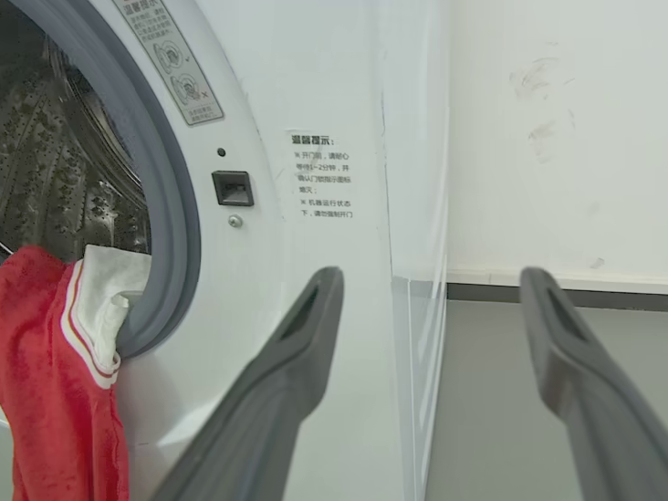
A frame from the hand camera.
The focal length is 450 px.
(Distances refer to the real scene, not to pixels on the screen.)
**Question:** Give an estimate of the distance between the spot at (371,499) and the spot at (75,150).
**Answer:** 676 mm

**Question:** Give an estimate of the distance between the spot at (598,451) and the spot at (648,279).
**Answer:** 951 mm

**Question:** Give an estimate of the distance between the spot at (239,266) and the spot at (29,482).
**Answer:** 265 mm

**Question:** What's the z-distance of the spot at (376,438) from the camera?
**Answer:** 351 mm

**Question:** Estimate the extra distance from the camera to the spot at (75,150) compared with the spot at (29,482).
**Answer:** 366 mm

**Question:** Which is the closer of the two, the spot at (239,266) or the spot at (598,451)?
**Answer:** The spot at (598,451)

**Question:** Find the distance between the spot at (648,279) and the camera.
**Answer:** 809 mm

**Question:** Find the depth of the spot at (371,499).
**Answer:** 395 mm

